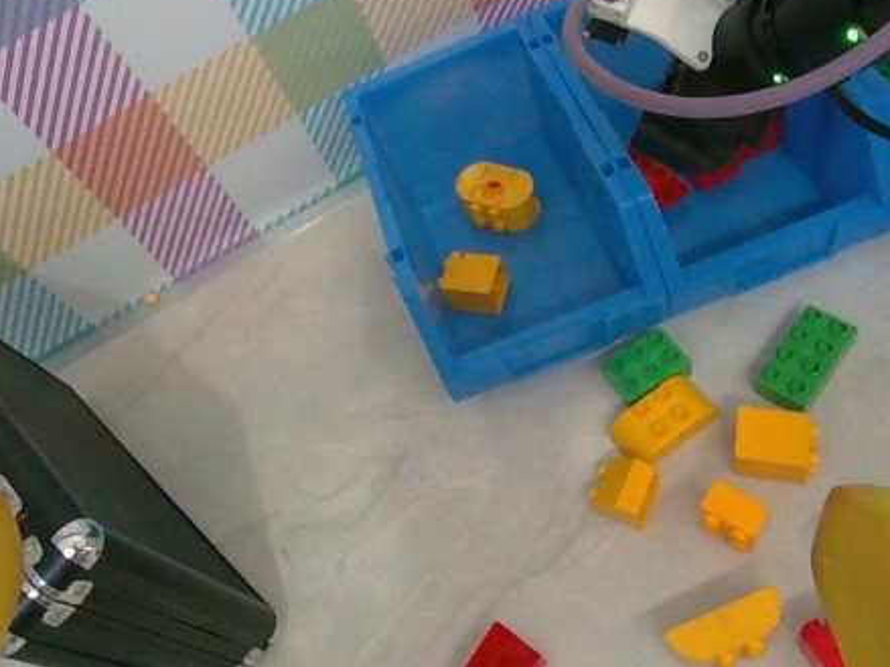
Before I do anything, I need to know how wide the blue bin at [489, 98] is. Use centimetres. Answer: Just about 16.4 centimetres.
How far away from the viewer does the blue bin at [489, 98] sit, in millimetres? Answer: The depth is 631 millimetres.
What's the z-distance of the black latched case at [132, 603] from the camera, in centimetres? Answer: Somewhere near 37.7 centimetres.
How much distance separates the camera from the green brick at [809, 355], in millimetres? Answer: Its depth is about 483 millimetres.
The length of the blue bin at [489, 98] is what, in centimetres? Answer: It measures roughly 24.6 centimetres.
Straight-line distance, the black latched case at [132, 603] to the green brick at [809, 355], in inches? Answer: That's roughly 15.9 inches.
